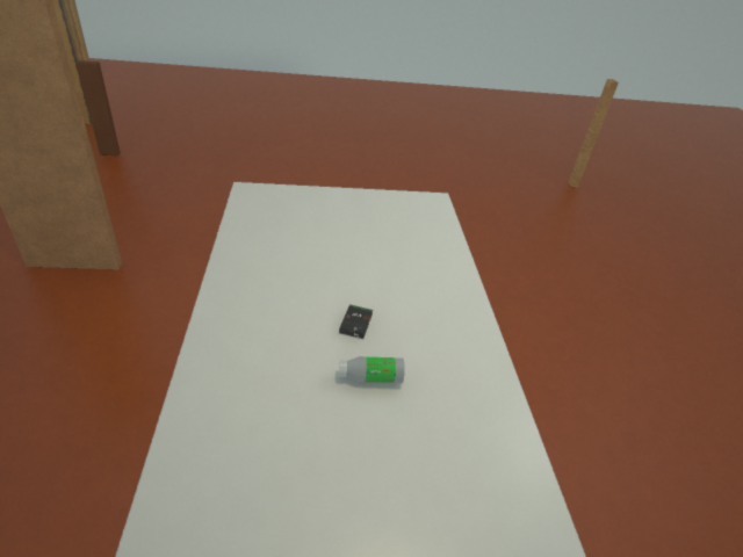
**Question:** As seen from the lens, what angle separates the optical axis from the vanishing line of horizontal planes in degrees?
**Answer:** 38

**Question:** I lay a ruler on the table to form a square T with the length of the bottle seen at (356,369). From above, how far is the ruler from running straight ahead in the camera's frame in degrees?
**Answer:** 2

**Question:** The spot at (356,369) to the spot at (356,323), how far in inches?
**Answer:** 5.4

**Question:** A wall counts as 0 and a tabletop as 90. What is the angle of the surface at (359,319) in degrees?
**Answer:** 90

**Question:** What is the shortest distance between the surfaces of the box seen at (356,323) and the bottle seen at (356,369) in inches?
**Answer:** 2.9

